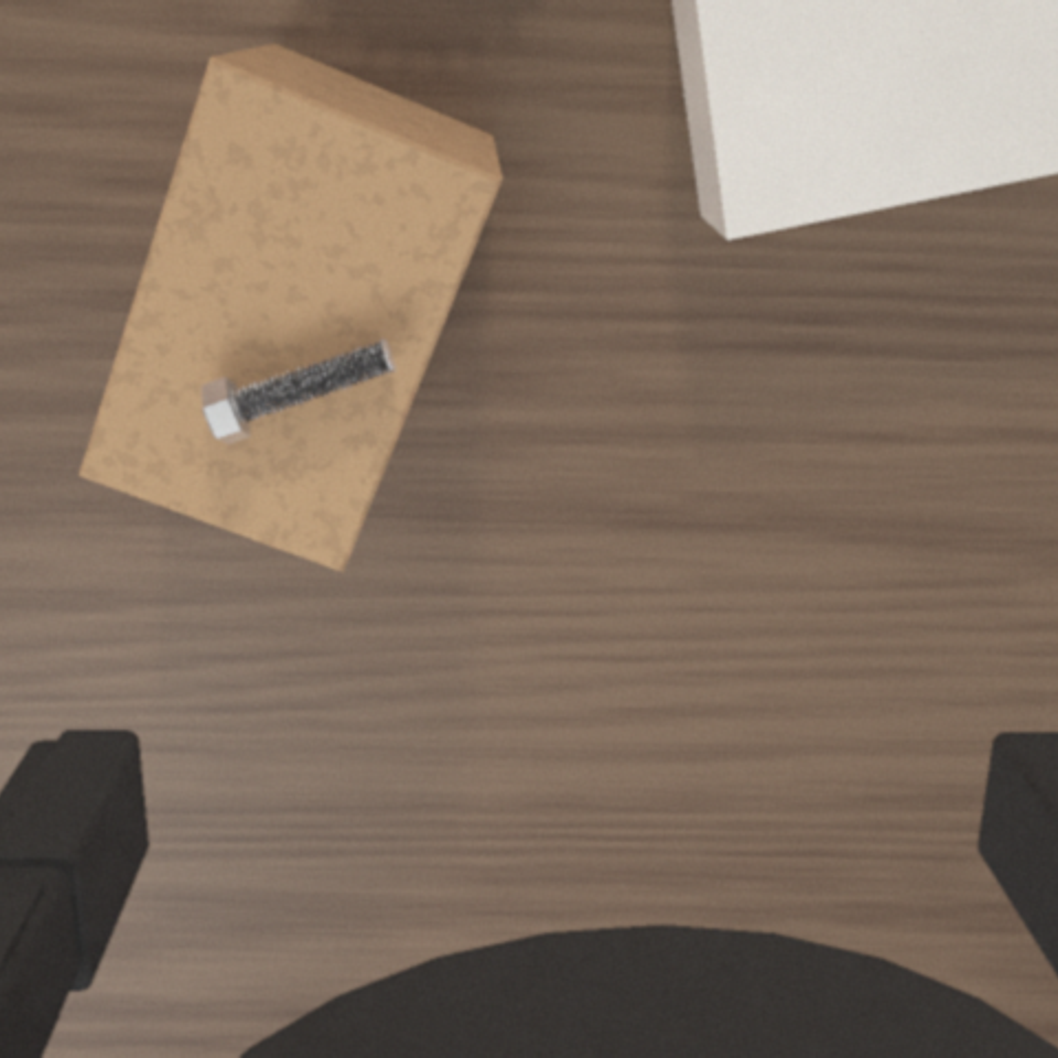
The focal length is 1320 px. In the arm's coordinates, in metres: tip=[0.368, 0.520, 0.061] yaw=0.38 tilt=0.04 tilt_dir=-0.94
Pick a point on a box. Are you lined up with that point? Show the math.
Box: pixel (289, 283)
Going straight down, the gripper lands at: (514, 402)
Offset right in the image ≈ -0.039 m
Offset up in the image ≈ 0.042 m
Image right, in the arm's axes = (cos(yaw), sin(yaw)) = (cos(0.38), sin(0.38)) = (0.929, 0.371)
Image up, in the arm's axes = (-sin(yaw), cos(yaw)) = (-0.371, 0.929)
Move = offset right × image right + offset up × image up = -0.039 × (0.929, 0.371) + 0.042 × (-0.371, 0.929) = (-0.052, 0.025) m
Goal = tip + move = (0.368, 0.520) + (-0.052, 0.025) = (0.316, 0.545) m
Distance to move = √((-0.052)² + 0.025²) = 0.058 m
Lined up (within 0.02 m)? 0.058 ≥ 0.02, so no
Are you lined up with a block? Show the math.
Block: pixel (895, 100)
Going straight down, the gripper lands at: (514, 402)
Offset right in the image ≈ 0.070 m
Offset up in the image ≈ 0.067 m
Image right, in the arm's axes = (cos(yaw), sin(yaw)) = (cos(0.38), sin(0.38)) = (0.929, 0.371)
Image up, in the arm's axes = (-sin(yaw), cos(yaw)) = (-0.371, 0.929)
Move = offset right × image right + offset up × image up = 0.070 × (0.929, 0.371) + 0.067 × (-0.371, 0.929) = (0.040, 0.088) m
Goal = tip + move = (0.368, 0.520) + (0.040, 0.088) = (0.408, 0.608) m
Distance to move = √(0.040² + 0.088²) = 0.097 m
Lined up (within 0.02 m)? 0.097 ≥ 0.02, so no
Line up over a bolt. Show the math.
Bolt: pixel (287, 389)
Going straight down, the gripper lands at: (514, 402)
Offset right in the image ≈ -0.039 m
Offset up in the image ≈ 0.025 m
Image right, in the arm's axes = (cos(yaw), sin(yaw)) = (cos(0.38), sin(0.38)) = (0.929, 0.371)
Image up, in the arm's axes = (-sin(yaw), cos(yaw)) = (-0.371, 0.929)
Move = offset right × image right + offset up × image up = -0.039 × (0.929, 0.371) + 0.025 × (-0.371, 0.929) = (-0.046, 0.009) m
Goal = tip + move = (0.368, 0.520) + (-0.046, 0.009) = (0.322, 0.529) m
Distance to move = √((-0.046)² + 0.009²) = 0.047 m
Lined up to begin with (within 0.02 m)? 0.047 ≥ 0.02, so no
